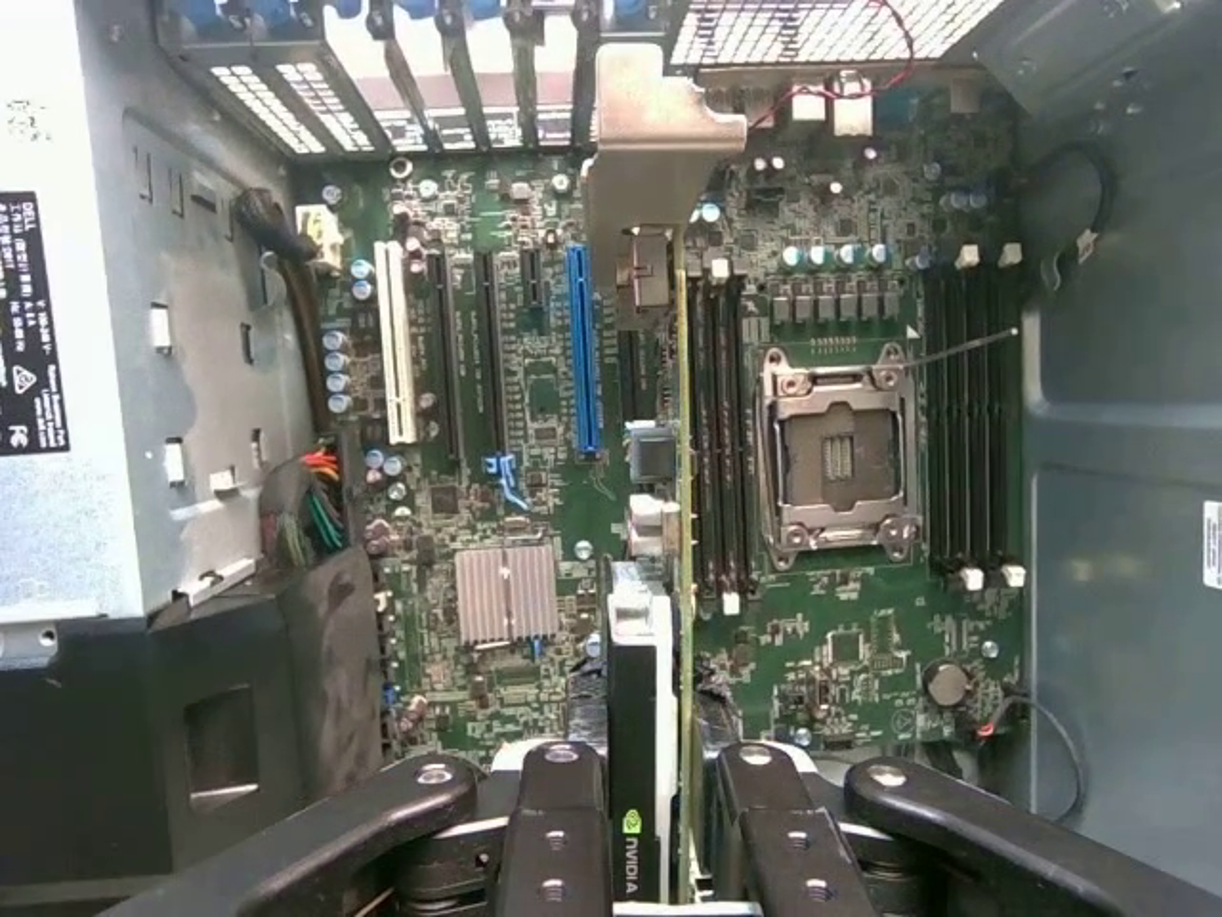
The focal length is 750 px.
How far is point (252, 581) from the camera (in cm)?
24.3
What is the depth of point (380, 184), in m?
0.328
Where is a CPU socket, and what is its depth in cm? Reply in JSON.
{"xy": [837, 425], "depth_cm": 34.8}
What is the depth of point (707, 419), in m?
0.343
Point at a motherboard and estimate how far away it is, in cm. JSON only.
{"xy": [489, 383], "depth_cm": 33.7}
